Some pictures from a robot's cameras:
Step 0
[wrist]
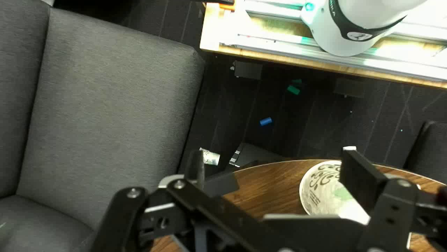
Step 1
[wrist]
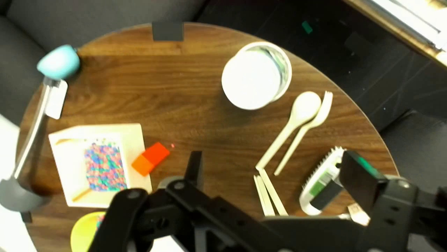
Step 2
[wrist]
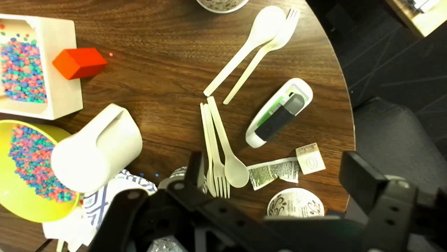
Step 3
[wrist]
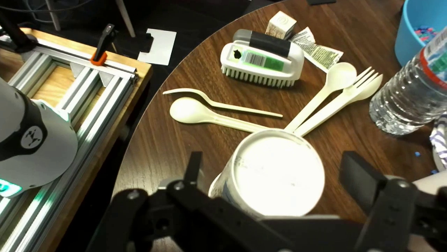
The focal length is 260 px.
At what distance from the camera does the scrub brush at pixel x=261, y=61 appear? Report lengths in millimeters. 315 millimetres
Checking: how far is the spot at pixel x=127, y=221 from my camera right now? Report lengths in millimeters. 91 millimetres
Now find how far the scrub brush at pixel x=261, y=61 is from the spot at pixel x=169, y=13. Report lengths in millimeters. 1666 millimetres
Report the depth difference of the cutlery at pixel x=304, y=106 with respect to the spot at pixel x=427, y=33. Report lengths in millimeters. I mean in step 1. -114 millimetres
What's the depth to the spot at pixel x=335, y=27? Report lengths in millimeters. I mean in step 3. 401 millimetres
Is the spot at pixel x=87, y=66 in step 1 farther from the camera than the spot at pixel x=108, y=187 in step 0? no
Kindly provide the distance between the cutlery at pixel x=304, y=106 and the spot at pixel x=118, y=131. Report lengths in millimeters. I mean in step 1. 289 millimetres
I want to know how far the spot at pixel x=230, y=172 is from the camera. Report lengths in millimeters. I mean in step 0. 368 millimetres
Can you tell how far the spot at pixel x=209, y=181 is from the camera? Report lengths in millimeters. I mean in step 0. 373 millimetres
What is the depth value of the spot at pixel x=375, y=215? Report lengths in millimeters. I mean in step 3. 88 millimetres
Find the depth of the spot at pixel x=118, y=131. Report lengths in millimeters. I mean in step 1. 405 millimetres
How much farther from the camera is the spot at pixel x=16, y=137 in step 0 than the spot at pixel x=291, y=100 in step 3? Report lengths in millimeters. 782 millimetres
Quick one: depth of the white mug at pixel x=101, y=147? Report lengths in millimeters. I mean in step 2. 331 millimetres
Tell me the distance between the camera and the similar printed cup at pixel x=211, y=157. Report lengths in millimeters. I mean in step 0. 1535 millimetres
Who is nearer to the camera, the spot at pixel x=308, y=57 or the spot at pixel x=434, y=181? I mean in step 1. the spot at pixel x=434, y=181
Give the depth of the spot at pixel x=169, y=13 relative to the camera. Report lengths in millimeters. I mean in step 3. 1762 millimetres
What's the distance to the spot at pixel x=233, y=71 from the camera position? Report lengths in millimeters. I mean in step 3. 335 millimetres
